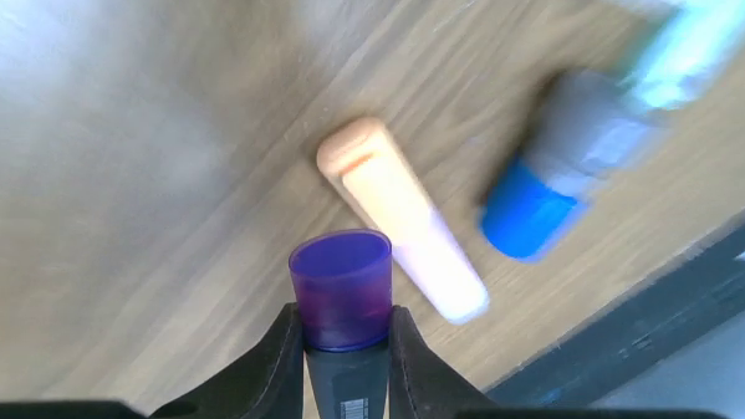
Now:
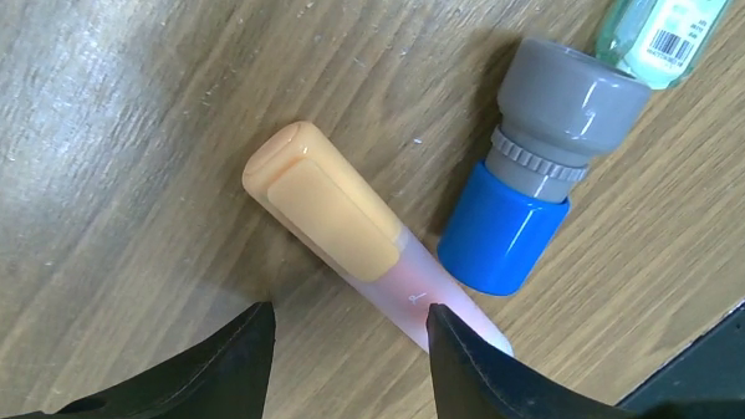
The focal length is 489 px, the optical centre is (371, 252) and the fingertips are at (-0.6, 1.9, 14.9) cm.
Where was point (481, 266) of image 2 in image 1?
[506, 234]
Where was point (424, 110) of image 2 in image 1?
[484, 118]
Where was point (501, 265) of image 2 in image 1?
[521, 235]
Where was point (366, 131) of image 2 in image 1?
[436, 133]
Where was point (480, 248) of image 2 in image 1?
[510, 222]
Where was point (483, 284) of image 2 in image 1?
[505, 247]
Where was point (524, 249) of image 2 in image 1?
[541, 224]
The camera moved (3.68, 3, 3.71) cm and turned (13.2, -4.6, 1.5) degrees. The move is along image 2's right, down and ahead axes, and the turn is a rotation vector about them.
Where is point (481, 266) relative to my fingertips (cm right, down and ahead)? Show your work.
In image 1: (506, 234)
Lens distortion: small
With the camera's turn undone = (506, 234) rotated by (-13.2, 4.6, -1.5) degrees = (553, 345)
Disparity in y = 345 - 266 = 79 px
Pixels from centre = 345 - 252 = 93 px
Depth = (focal length * move down - pixels from centre * move ahead) / disparity = (489 * 3 - 93 * 3.71) / 79 = (1467 - 345.03) / 79 = 1121.97 / 79 = 14.2 cm
Right of the camera = (x - centre x) * depth / focal length = (481 - 371) * 14.2 / 489 = 3.2 cm
Down from the camera = (y - centre y) * depth / focal length = (266 - 252) * 14.2 / 489 = 0.4 cm
Offset = (right, down, depth) - fingertips = (3.2, 0.4, 14.2) - (-0.6, 1.9, 14.9) = (3.8, -1.5, -0.7) cm
Would closing now pinch that exact spot? maybe
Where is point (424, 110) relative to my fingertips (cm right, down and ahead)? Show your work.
In image 1: (484, 118)
Lens distortion: small
With the camera's turn undone = (484, 118) rotated by (-13.2, 4.6, -1.5) degrees = (519, 229)
Disparity in y = 229 - 110 = 119 px
Pixels from centre = 229 - 252 = -23 px
Depth = (focal length * move down - pixels from centre * move ahead) / disparity = (489 * 3 - (-23) * 3.71) / 119 = (1467 - (-85.33)) / 119 = 1552.33 / 119 = 13.0 cm
Right of the camera = (x - centre x) * depth / focal length = (424 - 371) * 13.0 / 489 = 1.4 cm
Down from the camera = (y - centre y) * depth / focal length = (110 - 252) * 13.0 / 489 = -3.8 cm
Offset = (right, down, depth) - fingertips = (1.4, -3.8, 13.0) - (-0.6, 1.9, 14.9) = (2.0, -5.7, -1.9) cm
Would closing now pinch that exact spot? no
